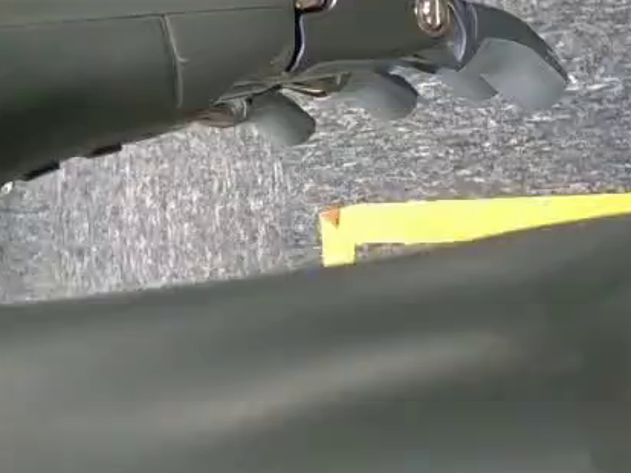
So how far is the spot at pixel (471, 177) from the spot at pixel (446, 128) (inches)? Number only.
2.2
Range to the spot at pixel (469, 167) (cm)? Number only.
63.2
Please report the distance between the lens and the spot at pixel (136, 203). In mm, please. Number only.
924
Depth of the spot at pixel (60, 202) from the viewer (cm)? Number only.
102.6
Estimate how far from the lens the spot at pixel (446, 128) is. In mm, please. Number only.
644
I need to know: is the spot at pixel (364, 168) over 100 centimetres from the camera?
Nope.
